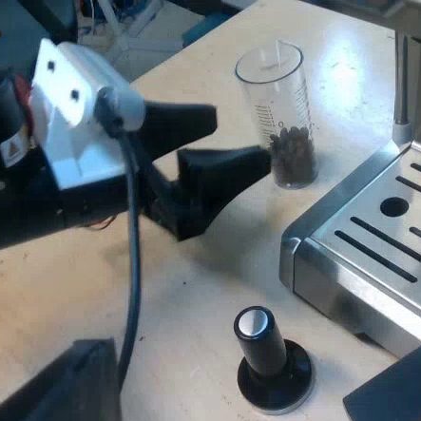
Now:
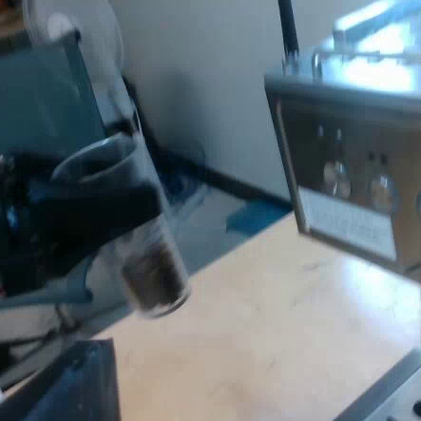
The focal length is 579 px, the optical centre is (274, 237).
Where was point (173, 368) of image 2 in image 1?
hidden
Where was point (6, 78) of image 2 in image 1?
out of view
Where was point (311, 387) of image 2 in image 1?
[270, 195]
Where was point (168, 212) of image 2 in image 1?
[117, 29]
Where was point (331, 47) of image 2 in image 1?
out of view
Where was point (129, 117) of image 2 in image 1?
out of view
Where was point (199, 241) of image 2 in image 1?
[153, 62]
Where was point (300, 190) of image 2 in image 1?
out of view
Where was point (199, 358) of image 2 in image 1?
hidden
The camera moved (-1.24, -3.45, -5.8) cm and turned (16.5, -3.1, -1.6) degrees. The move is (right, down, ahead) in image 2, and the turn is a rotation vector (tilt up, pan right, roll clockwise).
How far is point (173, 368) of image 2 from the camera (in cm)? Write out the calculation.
In image 1: hidden, so can't triangulate
Depth by eye ≈ 62.3 cm
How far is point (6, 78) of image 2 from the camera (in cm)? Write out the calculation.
In image 1: out of view, so can't triangulate
Depth by eye ≈ 135.4 cm
